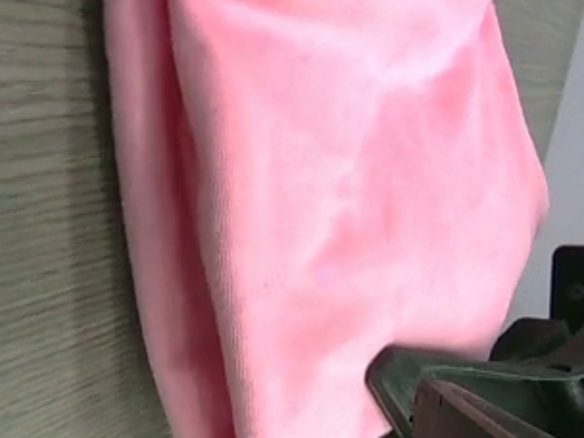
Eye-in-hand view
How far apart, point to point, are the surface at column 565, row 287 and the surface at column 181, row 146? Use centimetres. 22.8 cm
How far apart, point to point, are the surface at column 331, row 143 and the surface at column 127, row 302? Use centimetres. 6.6 cm
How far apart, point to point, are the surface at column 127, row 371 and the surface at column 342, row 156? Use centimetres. 8.1 cm
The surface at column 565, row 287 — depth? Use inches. 13.4 in
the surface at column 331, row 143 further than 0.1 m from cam yep
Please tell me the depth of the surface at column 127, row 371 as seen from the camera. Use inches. 7.7 in
